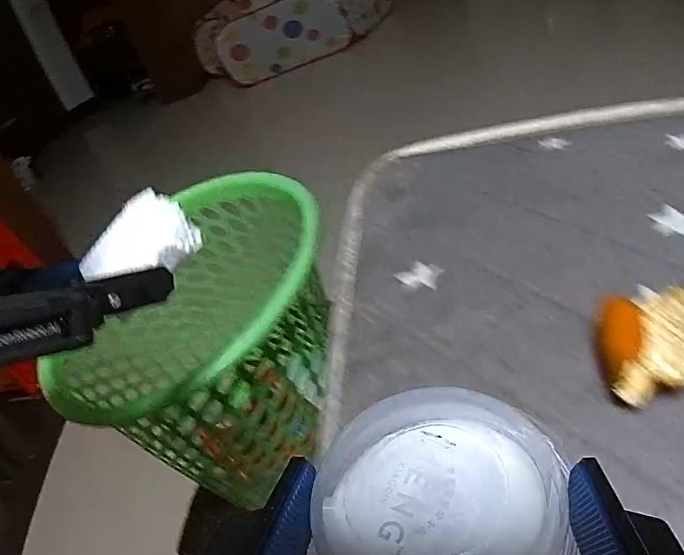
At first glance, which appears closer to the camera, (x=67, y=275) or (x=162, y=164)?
(x=67, y=275)

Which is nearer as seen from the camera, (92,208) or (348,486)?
(348,486)

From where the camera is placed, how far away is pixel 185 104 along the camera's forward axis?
309.6 centimetres

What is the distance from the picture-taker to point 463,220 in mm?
306

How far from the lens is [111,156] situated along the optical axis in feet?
9.603

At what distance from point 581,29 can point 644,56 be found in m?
0.473

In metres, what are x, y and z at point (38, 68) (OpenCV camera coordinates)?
(-2.744, -1.874, 3.941)

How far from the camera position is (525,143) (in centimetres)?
34.5

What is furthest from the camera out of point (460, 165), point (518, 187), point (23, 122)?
point (23, 122)

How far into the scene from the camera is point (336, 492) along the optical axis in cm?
11.3

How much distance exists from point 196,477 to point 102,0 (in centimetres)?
369.4

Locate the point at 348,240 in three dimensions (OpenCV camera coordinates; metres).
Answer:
(0.004, -0.023, 0.330)

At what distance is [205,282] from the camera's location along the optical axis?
56.9 centimetres

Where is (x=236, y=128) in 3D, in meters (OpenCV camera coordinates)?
(-0.512, -0.702, 2.448)

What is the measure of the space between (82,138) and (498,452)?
421.2cm

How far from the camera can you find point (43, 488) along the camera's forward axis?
1172 millimetres

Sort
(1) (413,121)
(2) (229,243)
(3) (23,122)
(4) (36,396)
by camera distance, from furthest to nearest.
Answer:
(3) (23,122)
(1) (413,121)
(4) (36,396)
(2) (229,243)

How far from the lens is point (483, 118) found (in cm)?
177.7

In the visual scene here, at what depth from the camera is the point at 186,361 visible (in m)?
0.577

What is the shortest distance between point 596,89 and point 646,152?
1.716 m

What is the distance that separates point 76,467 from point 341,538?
1.337 m

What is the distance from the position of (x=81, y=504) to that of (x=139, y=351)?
2.746 feet

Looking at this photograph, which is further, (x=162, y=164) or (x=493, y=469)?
(x=162, y=164)
